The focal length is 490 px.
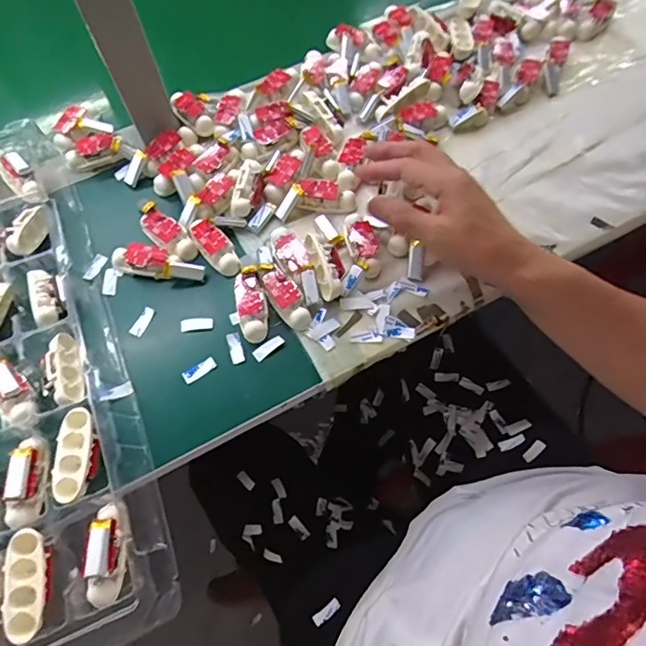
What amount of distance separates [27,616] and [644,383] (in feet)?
1.519

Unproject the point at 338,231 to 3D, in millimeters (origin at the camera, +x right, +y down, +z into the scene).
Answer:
(14, -85, 457)

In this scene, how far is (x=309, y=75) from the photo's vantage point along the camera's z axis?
52.1cm

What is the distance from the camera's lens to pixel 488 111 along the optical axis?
1.703 feet

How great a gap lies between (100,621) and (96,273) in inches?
10.87

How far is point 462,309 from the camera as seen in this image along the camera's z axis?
0.431m

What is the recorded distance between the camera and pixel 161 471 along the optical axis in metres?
0.376

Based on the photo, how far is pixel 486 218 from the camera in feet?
1.220

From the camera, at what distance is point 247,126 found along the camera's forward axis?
489 mm

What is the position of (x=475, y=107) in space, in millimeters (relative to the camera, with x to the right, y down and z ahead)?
(158, -222, 509)

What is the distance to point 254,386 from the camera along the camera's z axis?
0.403m

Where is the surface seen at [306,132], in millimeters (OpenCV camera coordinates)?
(-16, -189, 491)

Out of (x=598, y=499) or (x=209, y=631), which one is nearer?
(x=598, y=499)

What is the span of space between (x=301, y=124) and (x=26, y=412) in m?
0.357

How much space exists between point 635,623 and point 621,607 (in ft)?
0.036

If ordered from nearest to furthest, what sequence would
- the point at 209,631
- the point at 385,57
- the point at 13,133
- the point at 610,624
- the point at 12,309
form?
1. the point at 610,624
2. the point at 12,309
3. the point at 13,133
4. the point at 385,57
5. the point at 209,631

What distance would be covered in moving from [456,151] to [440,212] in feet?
0.528

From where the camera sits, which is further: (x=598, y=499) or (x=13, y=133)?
(x=13, y=133)

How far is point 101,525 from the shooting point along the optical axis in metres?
0.334

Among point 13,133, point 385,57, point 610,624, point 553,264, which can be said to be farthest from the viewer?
point 385,57

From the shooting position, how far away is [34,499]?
14.09 inches

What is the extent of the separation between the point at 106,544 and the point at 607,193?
20.67 inches

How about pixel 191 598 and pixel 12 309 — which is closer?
pixel 12 309
